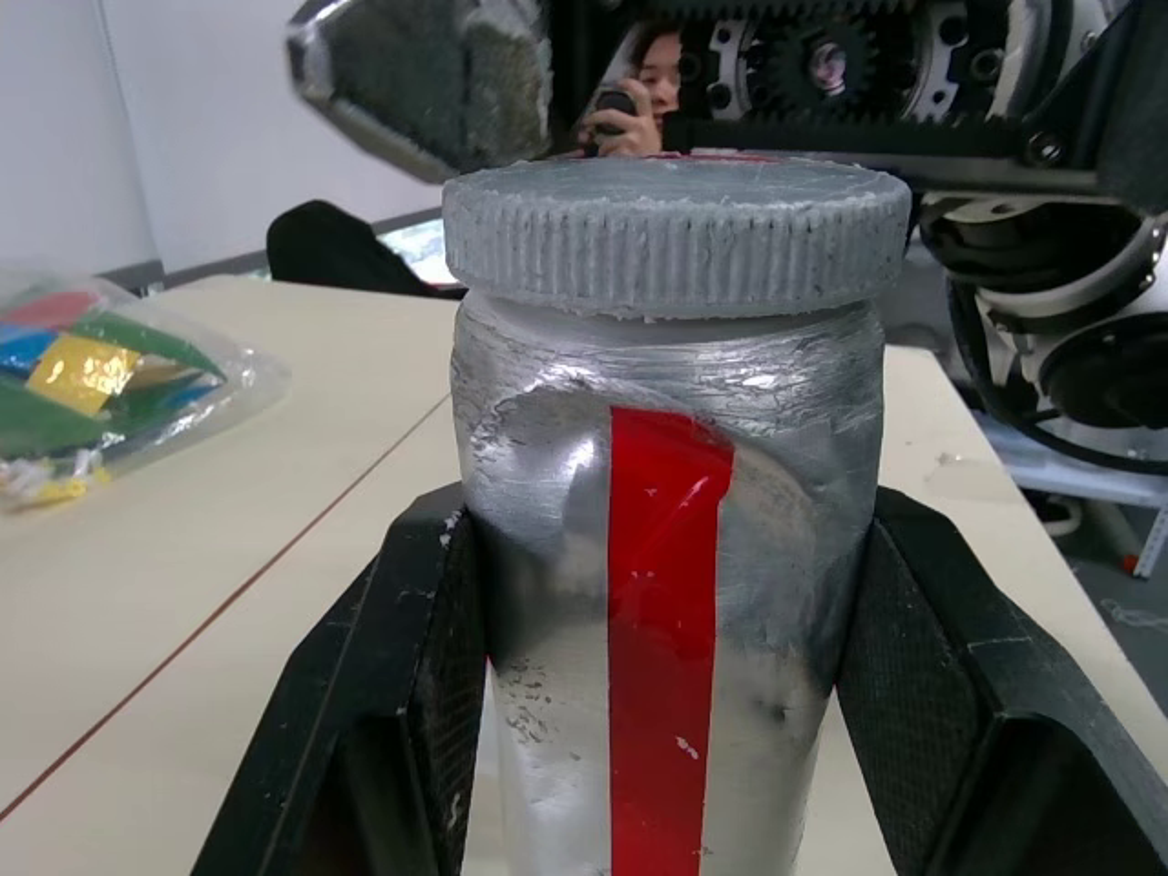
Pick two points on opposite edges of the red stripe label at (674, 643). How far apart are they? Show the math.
Physical span ≈ 1.1 cm
Endpoints: (609, 641), (714, 645)
Span in pixels = √((714 − 609)² + (645 − 641)²) = 105 px
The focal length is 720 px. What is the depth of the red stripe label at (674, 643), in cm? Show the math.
Distance = focal length × physical span / span in pixels = 720 × 1.1 / 105 = 7.5 cm
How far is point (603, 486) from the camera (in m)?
0.069
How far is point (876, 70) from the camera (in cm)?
11.6
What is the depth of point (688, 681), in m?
0.075
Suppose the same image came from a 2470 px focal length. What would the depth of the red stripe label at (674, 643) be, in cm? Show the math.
Distance = focal length × physical span / span in pixels = 2470 × 1.1 / 105 = 25.9 cm
